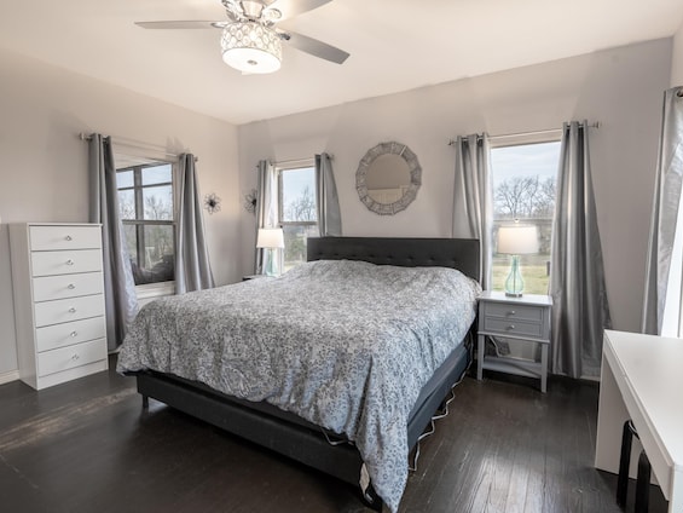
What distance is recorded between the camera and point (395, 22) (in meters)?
2.42

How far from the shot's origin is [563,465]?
184cm

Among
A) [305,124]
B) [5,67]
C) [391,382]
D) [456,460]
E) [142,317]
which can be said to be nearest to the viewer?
[391,382]

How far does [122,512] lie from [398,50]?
332 centimetres

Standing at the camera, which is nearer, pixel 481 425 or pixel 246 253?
pixel 481 425

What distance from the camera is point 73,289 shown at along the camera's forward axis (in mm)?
3087

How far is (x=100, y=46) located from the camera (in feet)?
9.36

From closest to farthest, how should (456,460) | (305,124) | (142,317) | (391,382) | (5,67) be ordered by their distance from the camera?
1. (391,382)
2. (456,460)
3. (142,317)
4. (5,67)
5. (305,124)

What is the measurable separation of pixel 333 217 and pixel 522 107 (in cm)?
214

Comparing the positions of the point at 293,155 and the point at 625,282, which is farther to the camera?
the point at 293,155

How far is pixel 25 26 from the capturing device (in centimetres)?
260

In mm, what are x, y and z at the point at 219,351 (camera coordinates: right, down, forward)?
(-675, 528, 2021)

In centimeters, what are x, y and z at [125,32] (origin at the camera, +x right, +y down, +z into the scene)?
(-154, -161, 263)

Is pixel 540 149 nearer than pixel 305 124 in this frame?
Yes

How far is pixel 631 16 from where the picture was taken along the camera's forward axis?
2.26 m

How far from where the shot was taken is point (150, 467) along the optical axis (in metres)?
1.94

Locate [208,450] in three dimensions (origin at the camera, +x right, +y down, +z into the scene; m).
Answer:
(-0.75, 1.11, 2.08)

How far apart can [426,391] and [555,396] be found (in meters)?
1.34

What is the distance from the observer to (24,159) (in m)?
3.10

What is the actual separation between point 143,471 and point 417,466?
1.44 m

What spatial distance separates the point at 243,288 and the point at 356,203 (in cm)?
164

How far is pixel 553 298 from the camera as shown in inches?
113

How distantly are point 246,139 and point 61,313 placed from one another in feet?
9.51
